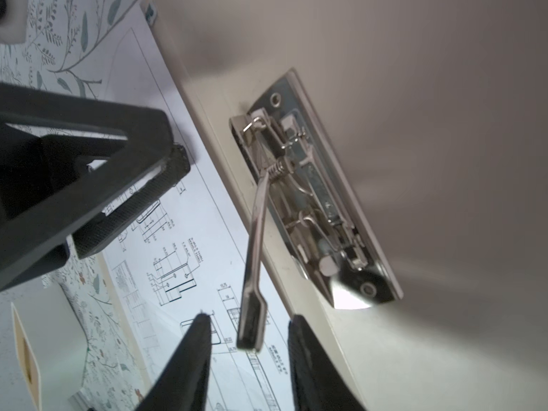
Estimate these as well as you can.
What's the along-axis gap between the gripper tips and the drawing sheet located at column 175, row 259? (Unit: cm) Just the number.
8.4
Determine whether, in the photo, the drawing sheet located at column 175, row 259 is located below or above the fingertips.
above
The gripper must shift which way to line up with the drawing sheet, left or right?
left
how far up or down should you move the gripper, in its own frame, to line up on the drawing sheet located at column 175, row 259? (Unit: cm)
4.0 down
